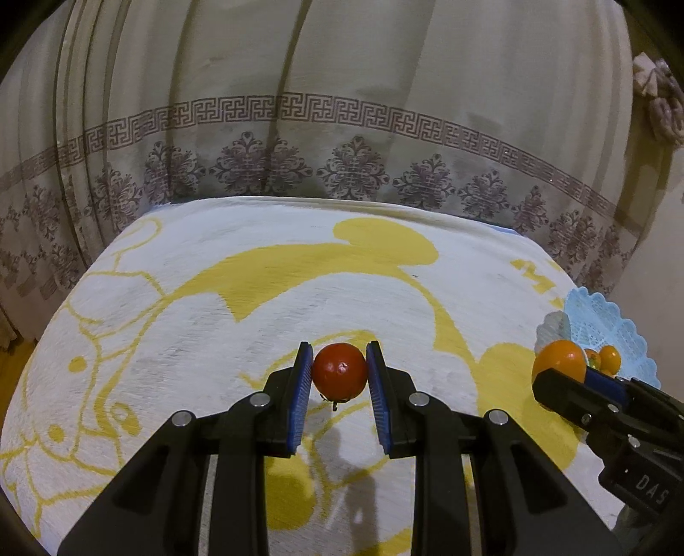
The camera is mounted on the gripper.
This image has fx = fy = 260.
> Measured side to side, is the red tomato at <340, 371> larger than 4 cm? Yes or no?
no
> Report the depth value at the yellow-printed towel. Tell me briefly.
Maybe 23.0 cm.
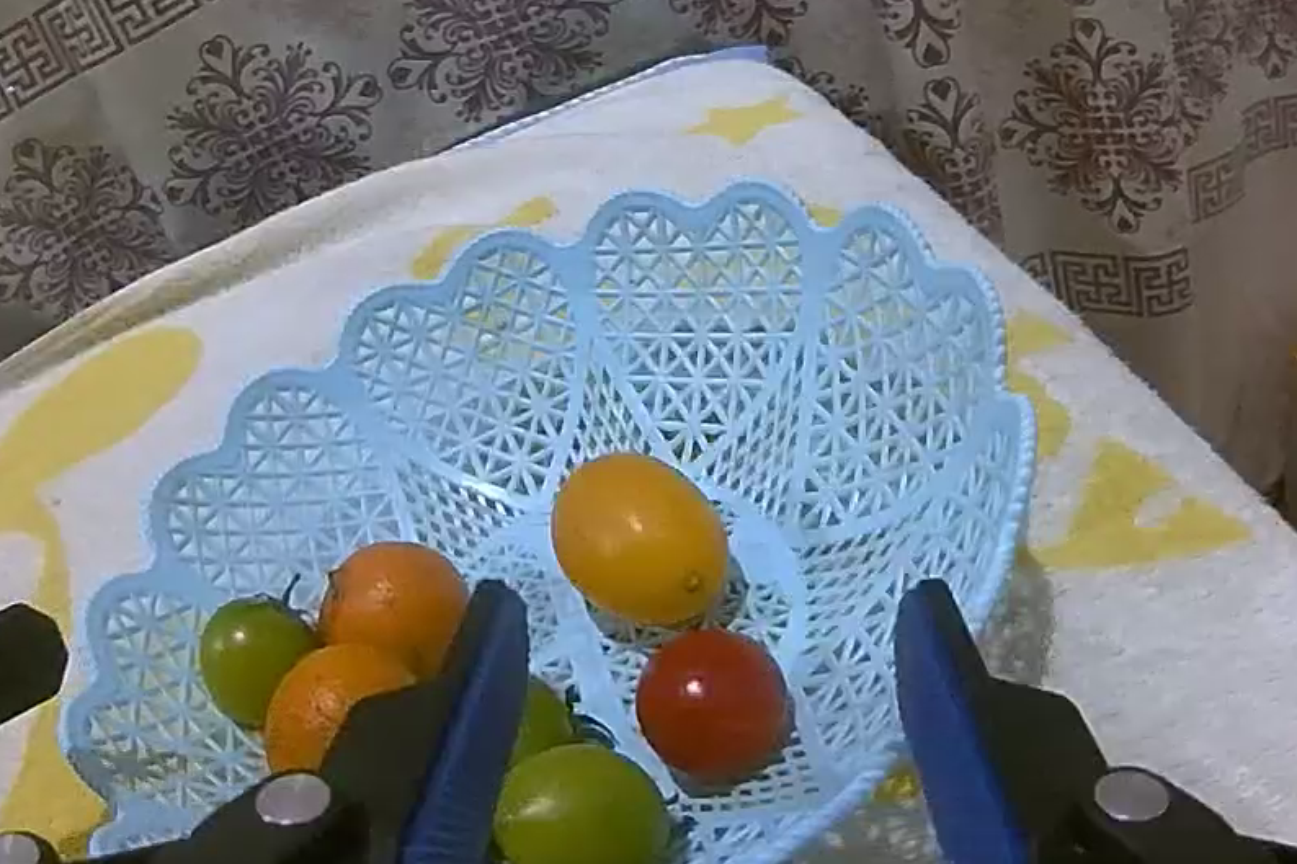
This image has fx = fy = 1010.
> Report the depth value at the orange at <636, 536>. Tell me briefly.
Maybe 20.5 cm.
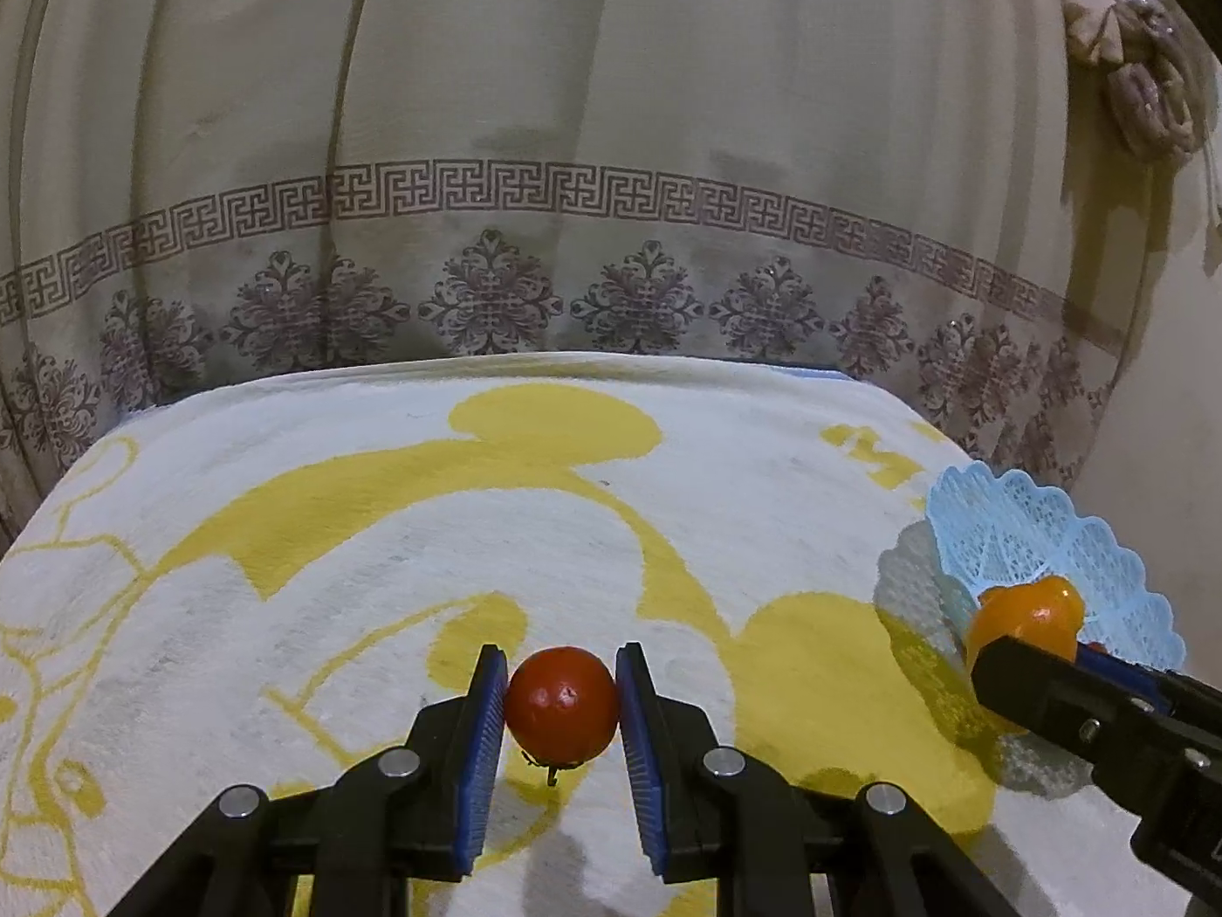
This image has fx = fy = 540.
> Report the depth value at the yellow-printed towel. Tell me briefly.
Maybe 24.4 cm.
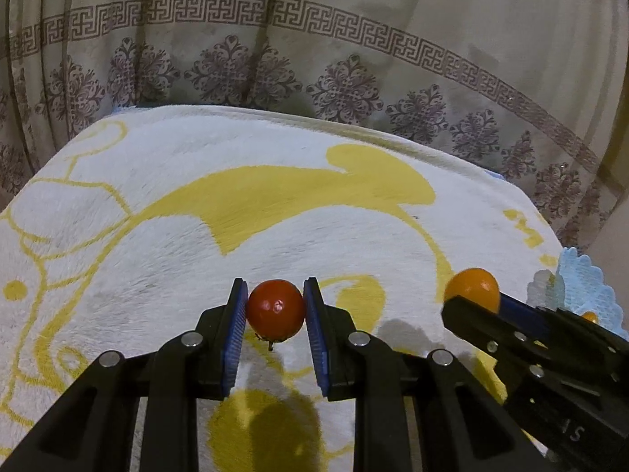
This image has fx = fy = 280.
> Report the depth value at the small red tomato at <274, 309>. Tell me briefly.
Maybe 11.1 cm.
